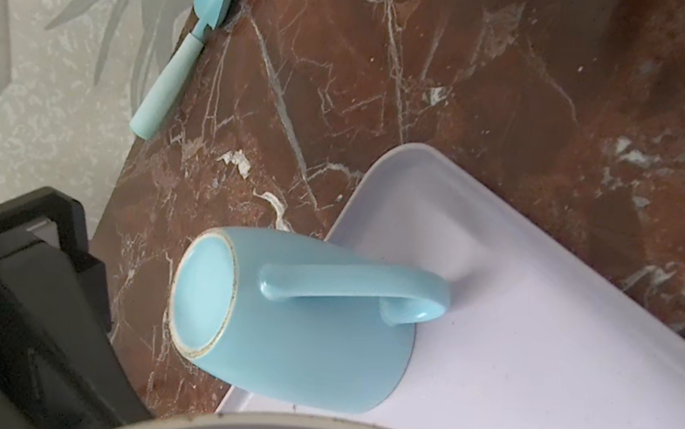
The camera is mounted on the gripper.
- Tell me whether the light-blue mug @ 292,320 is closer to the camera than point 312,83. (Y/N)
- Y
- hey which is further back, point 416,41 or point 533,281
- Point 416,41
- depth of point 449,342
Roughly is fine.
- Around 29 centimetres
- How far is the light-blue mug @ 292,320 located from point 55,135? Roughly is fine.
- Around 53 centimetres
